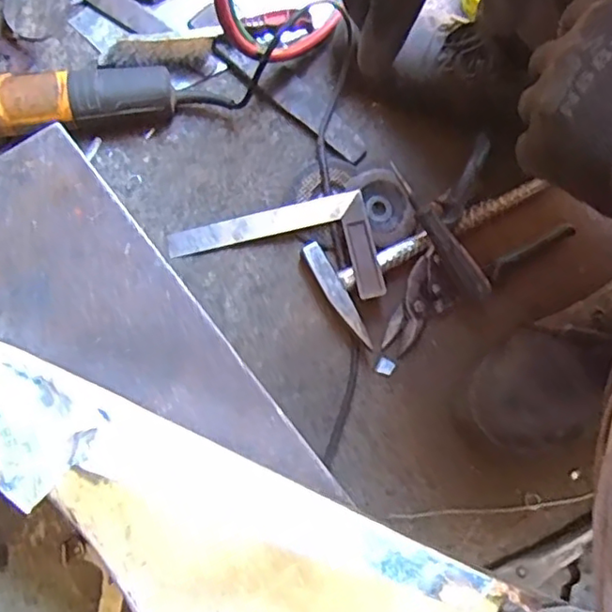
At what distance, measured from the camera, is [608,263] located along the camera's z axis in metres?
0.673

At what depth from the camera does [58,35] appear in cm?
65.9

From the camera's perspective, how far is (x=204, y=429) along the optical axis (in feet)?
1.198

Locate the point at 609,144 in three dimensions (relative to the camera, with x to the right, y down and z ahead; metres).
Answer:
(0.126, -0.068, 0.249)

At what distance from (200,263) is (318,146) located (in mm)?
180

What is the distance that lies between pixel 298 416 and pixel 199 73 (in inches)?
15.49

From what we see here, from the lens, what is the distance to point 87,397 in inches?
12.48

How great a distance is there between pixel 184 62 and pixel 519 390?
0.486 meters

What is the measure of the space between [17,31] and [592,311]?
0.671 metres

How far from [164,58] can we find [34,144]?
1.004 ft

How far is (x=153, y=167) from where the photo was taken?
64.7 cm

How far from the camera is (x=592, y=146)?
25.9 centimetres

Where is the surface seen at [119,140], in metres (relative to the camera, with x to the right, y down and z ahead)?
(-0.206, -0.183, 0.650)

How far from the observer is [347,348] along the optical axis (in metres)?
0.627

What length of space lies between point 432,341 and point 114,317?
14.24 inches

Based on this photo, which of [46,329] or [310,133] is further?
[310,133]

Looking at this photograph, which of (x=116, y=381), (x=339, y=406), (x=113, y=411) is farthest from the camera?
(x=339, y=406)

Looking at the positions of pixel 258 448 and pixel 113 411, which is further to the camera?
pixel 258 448

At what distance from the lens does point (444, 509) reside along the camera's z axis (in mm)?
606

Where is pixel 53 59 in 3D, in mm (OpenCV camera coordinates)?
(-288, -280, 657)

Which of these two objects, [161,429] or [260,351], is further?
[260,351]

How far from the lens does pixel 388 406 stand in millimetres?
626

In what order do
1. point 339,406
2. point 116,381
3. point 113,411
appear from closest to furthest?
point 113,411
point 116,381
point 339,406
